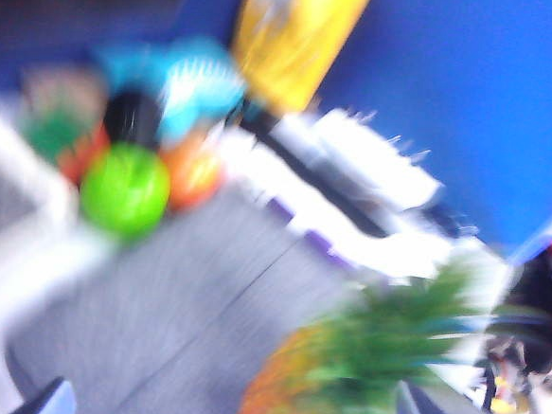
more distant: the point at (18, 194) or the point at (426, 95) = point at (426, 95)
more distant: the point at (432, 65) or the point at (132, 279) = point at (432, 65)
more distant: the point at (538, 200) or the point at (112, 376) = point at (538, 200)
